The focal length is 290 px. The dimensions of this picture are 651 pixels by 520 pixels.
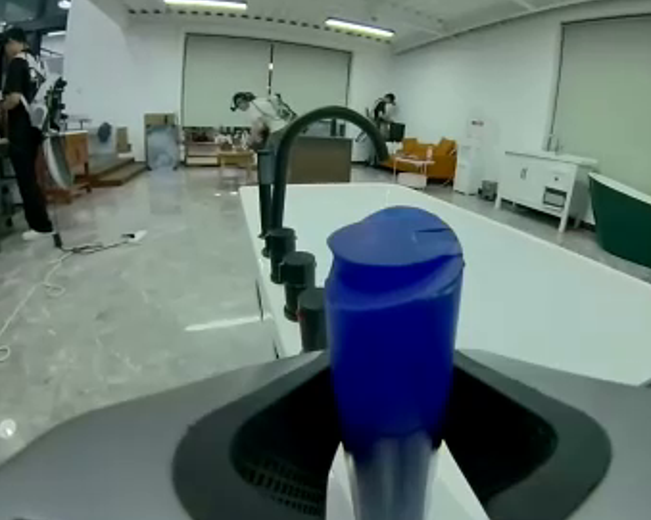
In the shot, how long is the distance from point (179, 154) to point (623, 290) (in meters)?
5.846

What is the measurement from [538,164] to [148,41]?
619.5 centimetres

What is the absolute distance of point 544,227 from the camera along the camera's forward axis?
98.74 inches

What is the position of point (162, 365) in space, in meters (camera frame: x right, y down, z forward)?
(-0.600, 0.391, 1.026)

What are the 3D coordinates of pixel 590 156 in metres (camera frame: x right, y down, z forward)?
(2.981, -1.115, 2.277)

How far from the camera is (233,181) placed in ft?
13.204

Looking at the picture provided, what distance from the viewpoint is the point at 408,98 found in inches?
200.63

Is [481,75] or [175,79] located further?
[175,79]

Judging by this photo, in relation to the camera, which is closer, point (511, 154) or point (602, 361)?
point (602, 361)

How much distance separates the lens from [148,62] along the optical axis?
403.7 cm

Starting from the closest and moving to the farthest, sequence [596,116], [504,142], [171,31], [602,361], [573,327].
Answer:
[602,361], [573,327], [596,116], [504,142], [171,31]

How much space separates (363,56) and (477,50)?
2.140 metres

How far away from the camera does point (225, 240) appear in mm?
2092

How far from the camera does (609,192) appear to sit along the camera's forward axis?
1.647 meters

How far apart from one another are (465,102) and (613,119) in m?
2.387

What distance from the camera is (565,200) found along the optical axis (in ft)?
7.415

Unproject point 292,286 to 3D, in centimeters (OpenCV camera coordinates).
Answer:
(-4.1, 3.3, 36.8)

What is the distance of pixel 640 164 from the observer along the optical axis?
5.781ft

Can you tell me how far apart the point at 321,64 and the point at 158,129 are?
10.135 ft

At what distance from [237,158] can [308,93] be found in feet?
6.774

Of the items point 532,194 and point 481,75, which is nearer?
point 532,194

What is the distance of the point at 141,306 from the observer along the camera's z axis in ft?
4.401

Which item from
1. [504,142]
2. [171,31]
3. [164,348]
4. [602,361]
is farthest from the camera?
[171,31]
